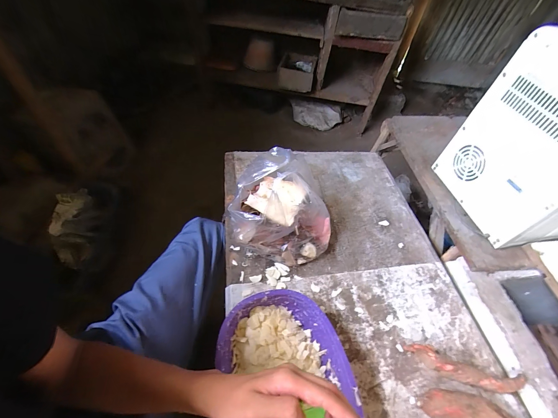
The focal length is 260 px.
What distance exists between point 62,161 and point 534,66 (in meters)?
1.795

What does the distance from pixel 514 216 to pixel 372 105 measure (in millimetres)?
1446

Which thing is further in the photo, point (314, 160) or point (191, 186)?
point (191, 186)

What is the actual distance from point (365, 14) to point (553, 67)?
121.7 centimetres

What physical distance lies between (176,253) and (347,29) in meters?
1.596

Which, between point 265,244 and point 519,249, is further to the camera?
point 519,249

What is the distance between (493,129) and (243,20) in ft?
4.934

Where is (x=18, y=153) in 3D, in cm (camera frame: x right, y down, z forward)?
(-124.7, -26.6, 126.0)

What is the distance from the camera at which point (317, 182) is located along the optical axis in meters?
0.832

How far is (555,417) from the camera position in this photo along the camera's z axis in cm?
48.7

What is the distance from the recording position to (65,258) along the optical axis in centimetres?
100.9

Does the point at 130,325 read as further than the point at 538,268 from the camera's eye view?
No

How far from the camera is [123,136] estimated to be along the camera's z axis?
156.1 centimetres

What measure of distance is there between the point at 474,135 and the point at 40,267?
1.498 meters

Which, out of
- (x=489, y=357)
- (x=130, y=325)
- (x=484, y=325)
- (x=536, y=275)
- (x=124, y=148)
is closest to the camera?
(x=130, y=325)

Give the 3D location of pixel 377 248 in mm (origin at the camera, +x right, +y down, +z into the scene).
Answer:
(258, 103, 689)

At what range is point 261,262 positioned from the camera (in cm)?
63.2

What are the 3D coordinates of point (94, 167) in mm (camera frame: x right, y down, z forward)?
(-970, -221, 1382)

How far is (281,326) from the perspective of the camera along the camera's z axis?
513mm

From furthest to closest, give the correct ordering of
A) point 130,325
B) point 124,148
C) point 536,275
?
point 124,148, point 536,275, point 130,325

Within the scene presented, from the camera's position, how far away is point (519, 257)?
673 mm

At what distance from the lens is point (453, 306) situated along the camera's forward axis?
2.006 feet

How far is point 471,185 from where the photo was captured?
734 millimetres
